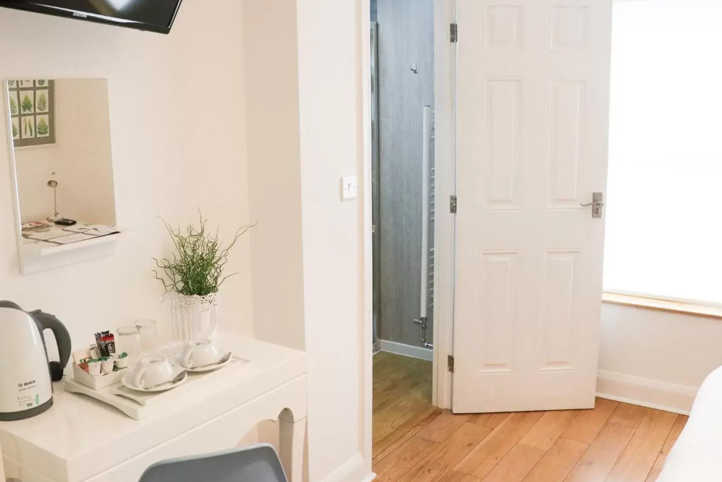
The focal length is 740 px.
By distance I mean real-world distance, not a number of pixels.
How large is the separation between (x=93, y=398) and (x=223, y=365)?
367 millimetres

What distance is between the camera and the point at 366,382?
2.97 metres

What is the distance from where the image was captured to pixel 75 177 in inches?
80.6

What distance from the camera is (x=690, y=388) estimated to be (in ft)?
11.9

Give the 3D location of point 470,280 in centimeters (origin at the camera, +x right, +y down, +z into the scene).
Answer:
(52, 19, 354)

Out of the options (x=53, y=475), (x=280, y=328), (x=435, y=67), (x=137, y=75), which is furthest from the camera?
(x=435, y=67)

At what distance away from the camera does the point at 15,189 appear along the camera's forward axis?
1898 millimetres

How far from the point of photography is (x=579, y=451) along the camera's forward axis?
3240mm

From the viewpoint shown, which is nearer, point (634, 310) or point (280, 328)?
point (280, 328)

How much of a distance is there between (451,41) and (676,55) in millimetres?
1108

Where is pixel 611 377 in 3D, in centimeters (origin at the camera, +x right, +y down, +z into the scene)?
(128, 70, 380)

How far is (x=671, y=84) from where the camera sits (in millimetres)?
3579

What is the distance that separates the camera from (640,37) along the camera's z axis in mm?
3610

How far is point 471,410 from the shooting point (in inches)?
143

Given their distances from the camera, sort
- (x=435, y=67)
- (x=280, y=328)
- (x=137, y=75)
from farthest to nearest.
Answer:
(x=435, y=67), (x=280, y=328), (x=137, y=75)

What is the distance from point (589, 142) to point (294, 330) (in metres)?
1.74

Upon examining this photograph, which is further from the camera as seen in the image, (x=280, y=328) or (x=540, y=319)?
(x=540, y=319)

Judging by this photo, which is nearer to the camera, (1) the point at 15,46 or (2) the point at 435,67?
(1) the point at 15,46

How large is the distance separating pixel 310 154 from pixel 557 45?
150cm

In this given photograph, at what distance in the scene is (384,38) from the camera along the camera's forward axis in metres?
4.17

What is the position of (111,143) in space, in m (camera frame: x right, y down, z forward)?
(-0.73, -0.29, 2.14)

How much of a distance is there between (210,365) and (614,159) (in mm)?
2538

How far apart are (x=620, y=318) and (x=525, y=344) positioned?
0.54 m
